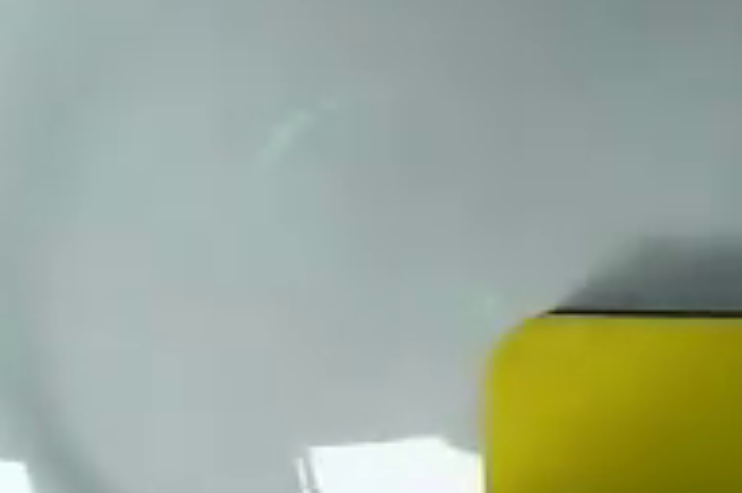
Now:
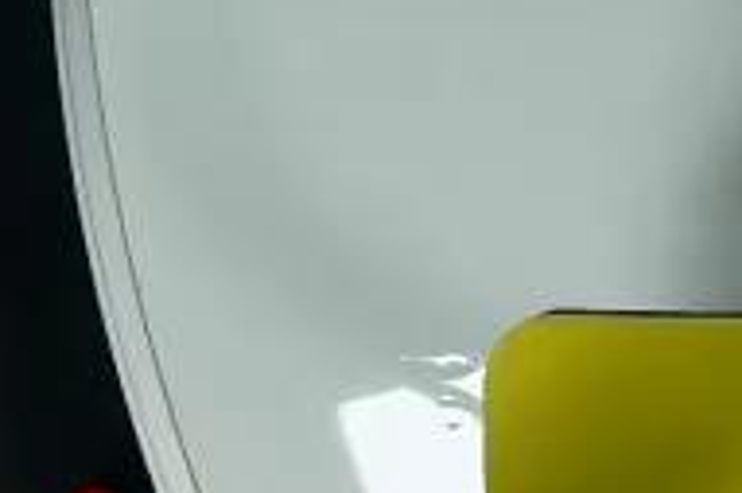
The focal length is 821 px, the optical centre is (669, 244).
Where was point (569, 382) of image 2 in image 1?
moved
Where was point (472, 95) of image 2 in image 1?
out of view
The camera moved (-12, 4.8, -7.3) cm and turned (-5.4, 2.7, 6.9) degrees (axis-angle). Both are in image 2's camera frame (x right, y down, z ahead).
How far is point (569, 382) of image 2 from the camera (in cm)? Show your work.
Match in image 1: it moved, so can't triangulate
Depth ≈ 9.6 cm
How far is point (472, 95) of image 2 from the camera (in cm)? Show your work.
Match in image 1: out of view, so can't triangulate
Depth ≈ 20.7 cm
